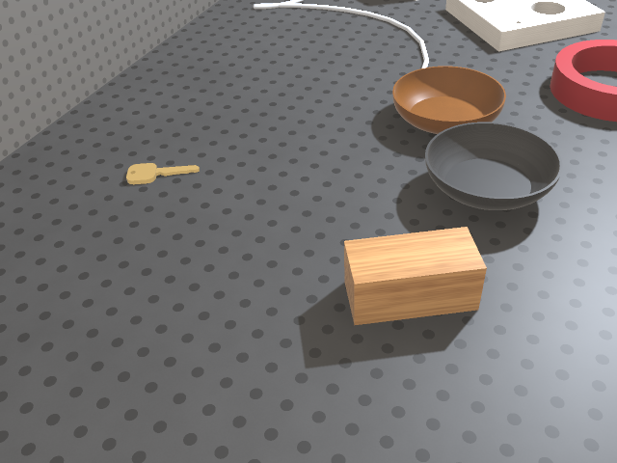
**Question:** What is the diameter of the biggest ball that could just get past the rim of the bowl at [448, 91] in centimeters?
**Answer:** 8.8 centimeters

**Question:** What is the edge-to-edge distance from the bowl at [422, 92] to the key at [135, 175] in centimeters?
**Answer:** 16.5 centimeters

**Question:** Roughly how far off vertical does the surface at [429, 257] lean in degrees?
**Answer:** 90 deg

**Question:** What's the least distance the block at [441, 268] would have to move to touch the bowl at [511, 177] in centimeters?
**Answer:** 3.8 centimeters

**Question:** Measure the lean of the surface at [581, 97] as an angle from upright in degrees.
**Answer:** 0 deg

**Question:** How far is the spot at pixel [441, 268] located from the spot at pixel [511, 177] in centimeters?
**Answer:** 13.9 centimeters

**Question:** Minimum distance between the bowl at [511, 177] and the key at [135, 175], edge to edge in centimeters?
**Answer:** 17.2 centimeters

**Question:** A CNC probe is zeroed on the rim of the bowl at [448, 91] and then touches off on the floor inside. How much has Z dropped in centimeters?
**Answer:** 2.1 centimeters

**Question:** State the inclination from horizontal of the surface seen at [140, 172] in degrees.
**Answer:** 1 deg

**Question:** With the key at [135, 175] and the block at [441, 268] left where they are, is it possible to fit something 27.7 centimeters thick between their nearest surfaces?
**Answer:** No

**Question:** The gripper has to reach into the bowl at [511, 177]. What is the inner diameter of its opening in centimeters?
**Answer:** 8.8 centimeters

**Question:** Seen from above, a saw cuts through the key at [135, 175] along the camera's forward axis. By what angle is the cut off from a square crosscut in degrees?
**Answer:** 4 deg

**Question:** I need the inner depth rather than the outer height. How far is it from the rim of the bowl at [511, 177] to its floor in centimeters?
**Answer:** 2.1 centimeters

